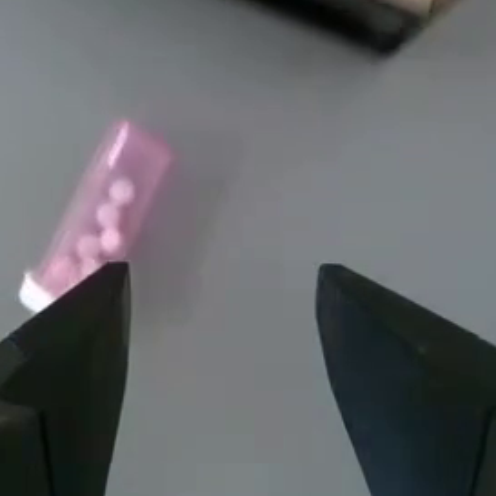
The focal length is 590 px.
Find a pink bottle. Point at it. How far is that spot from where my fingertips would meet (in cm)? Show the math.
Where the fingertips would meet: at (227, 289), depth ≈ 11.0 cm
Pink bottle: at (113, 200), depth ≈ 19.0 cm
Forward = object depth − fingertip depth = 19.0 − 11.0 = 8.0 cm
Right of the fingertips ≈ -2.9 cm
Down from the fingertips ≈ -1.4 cm
Total distance = √(forward² + right² + down²) = √(8.0² + (-2.9)² + (-1.4)²) = 8.6 cm
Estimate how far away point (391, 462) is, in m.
0.078
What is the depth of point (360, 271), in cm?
18.8
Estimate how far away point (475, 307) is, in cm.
18.3
